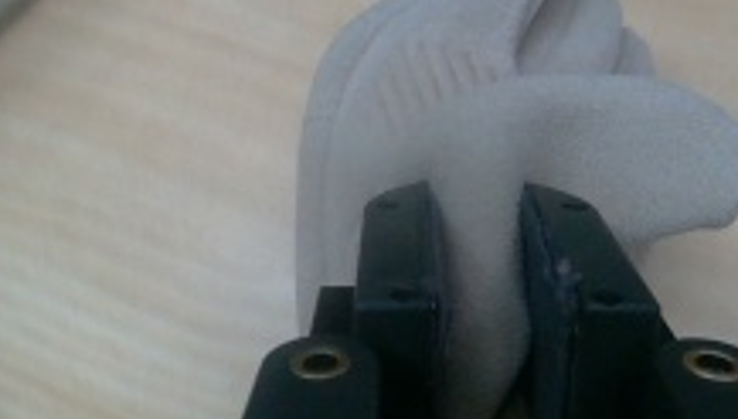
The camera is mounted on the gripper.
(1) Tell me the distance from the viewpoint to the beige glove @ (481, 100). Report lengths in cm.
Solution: The camera is 12.1 centimeters from the beige glove @ (481, 100).
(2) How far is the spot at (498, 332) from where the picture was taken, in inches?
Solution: It's about 3.8 inches away.
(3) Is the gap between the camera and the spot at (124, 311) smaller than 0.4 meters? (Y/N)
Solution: Y.
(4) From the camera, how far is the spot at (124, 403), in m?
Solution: Around 0.189 meters.
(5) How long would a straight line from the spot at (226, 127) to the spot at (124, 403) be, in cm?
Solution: Approximately 9.2 centimeters.
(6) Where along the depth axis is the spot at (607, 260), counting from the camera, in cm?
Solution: 8.2 centimeters from the camera.
